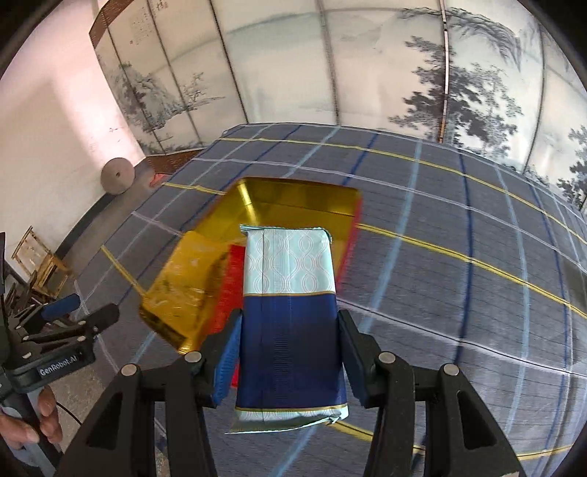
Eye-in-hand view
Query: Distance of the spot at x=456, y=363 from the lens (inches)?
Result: The camera is 5.9 inches from the spot at x=456, y=363.
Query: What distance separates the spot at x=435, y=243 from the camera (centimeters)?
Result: Looks like 23.8 centimeters.
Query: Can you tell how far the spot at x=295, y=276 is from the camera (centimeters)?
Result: That's 12.3 centimeters.
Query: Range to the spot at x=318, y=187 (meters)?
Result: Maybe 0.271 meters.
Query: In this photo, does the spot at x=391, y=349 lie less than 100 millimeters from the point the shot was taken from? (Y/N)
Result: N
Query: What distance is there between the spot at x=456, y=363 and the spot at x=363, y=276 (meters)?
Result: Somewhere around 0.138 meters.
